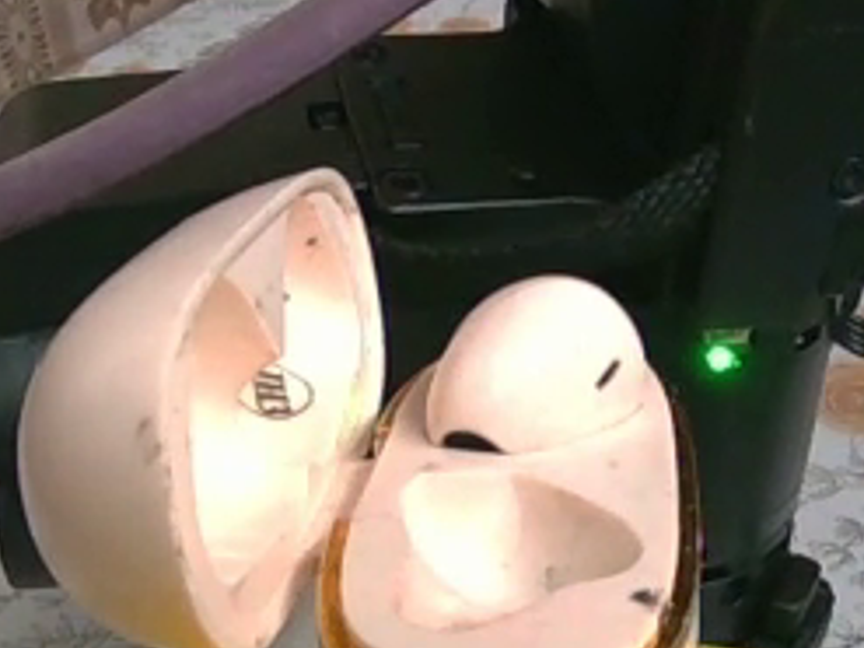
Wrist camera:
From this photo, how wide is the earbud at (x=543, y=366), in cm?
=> Maybe 1.6 cm.
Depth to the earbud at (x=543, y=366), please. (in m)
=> About 0.095 m.
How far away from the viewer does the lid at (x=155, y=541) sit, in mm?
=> It's roughly 69 mm from the lens.
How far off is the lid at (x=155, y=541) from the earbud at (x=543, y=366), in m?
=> ~0.034 m
